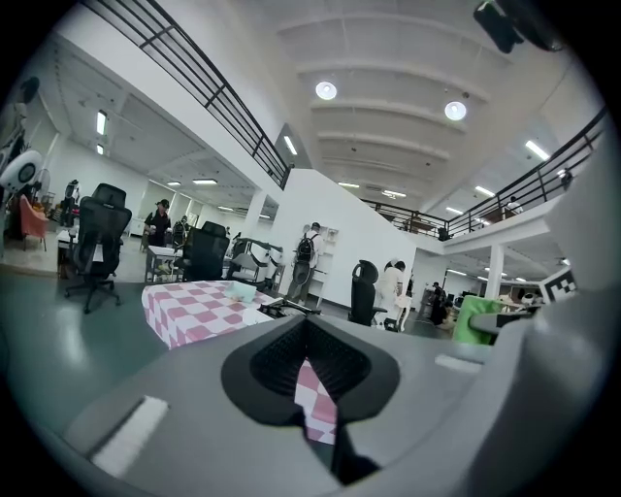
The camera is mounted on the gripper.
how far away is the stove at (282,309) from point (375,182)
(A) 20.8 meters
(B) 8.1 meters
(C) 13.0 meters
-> (B)
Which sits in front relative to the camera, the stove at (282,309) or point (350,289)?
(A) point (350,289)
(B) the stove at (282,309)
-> (B)
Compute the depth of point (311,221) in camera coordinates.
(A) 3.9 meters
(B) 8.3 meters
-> (A)
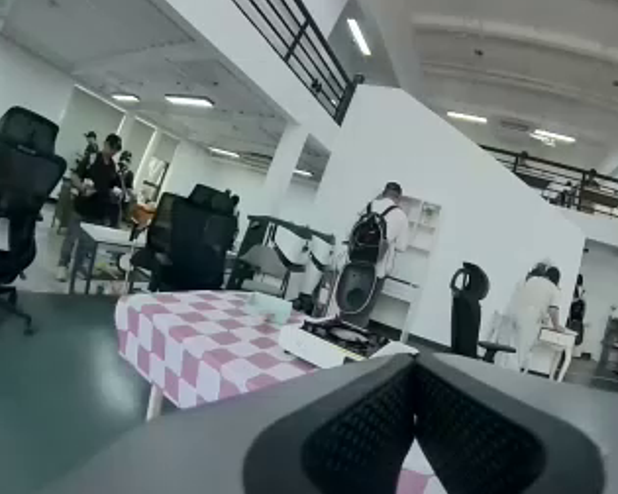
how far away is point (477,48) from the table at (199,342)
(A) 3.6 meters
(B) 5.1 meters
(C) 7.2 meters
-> (C)
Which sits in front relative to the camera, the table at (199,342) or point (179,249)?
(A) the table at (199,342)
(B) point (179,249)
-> (A)
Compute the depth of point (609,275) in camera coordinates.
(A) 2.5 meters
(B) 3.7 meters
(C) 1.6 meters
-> (B)
